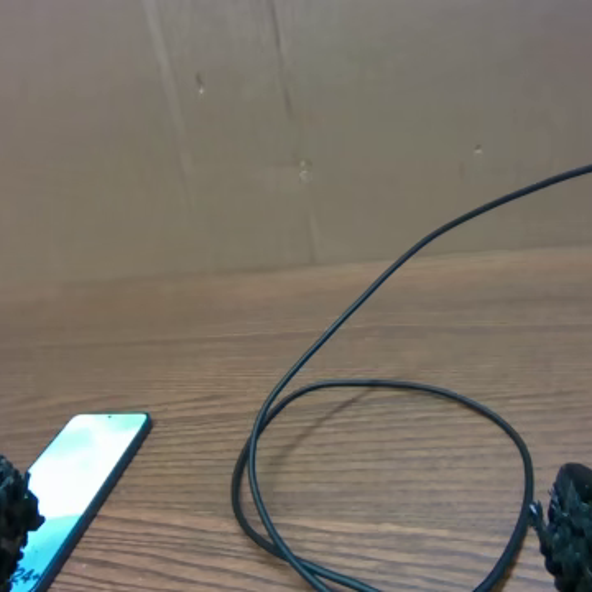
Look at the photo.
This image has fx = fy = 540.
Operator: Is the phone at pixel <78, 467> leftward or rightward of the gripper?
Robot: Left.
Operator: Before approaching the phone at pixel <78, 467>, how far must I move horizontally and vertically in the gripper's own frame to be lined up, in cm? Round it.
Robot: Left by 16 cm, down by 20 cm.
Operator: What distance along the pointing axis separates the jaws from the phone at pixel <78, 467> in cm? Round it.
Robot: 22 cm.
